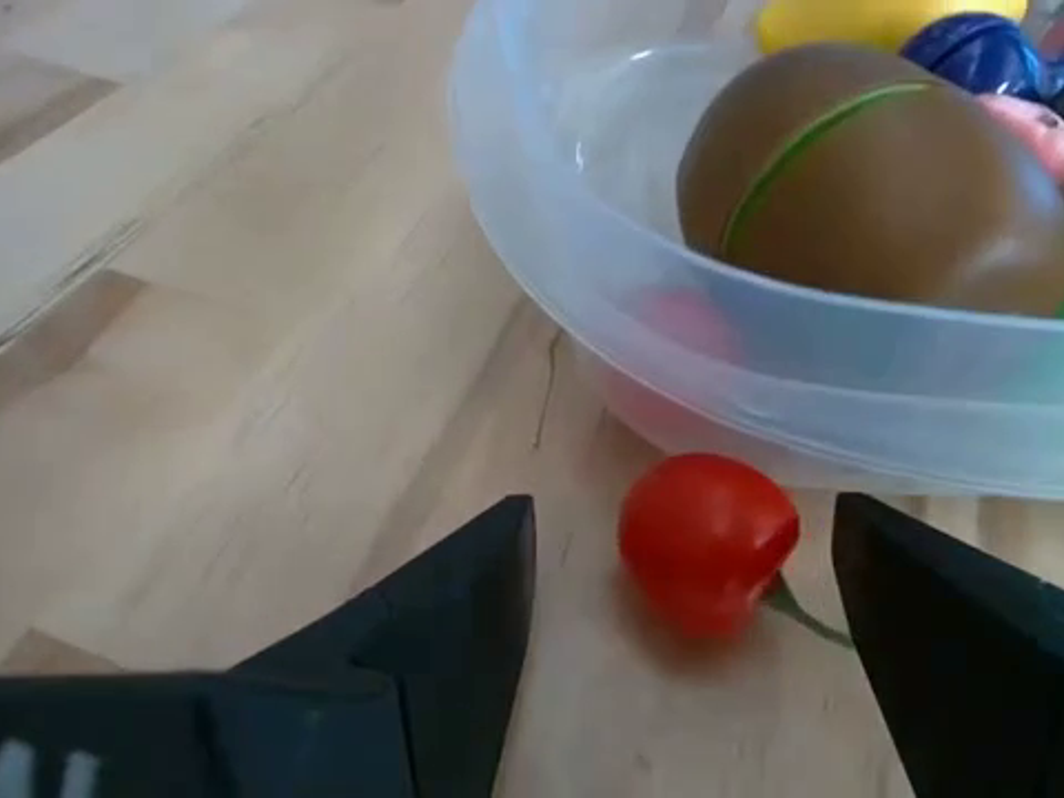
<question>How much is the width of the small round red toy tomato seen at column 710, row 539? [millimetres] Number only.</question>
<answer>24</answer>
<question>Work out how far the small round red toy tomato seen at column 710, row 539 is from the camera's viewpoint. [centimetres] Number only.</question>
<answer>9.9</answer>
